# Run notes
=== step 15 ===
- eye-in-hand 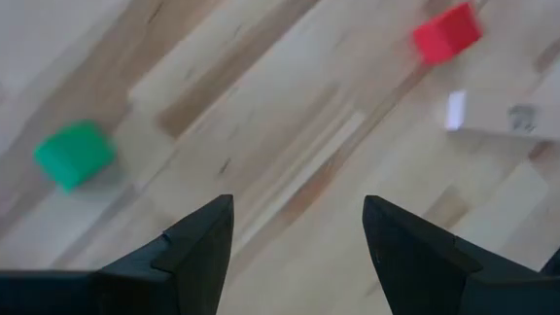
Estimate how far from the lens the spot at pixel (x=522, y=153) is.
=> 28.2 cm.
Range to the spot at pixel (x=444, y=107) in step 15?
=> 26.0 cm.
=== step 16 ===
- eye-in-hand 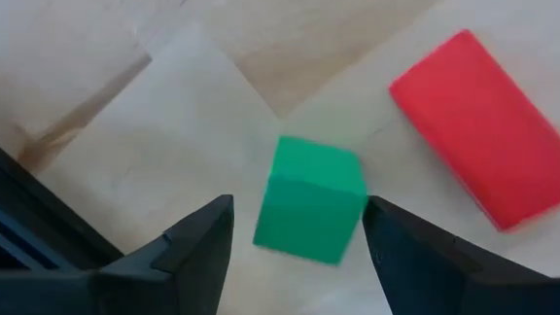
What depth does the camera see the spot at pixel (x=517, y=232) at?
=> 13.2 cm.
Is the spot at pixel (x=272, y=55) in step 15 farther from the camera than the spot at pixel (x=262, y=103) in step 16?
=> Yes.
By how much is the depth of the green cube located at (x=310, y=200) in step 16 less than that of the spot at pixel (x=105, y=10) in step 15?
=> 10.2 cm.
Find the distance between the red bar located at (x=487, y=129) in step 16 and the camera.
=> 9.8 cm.
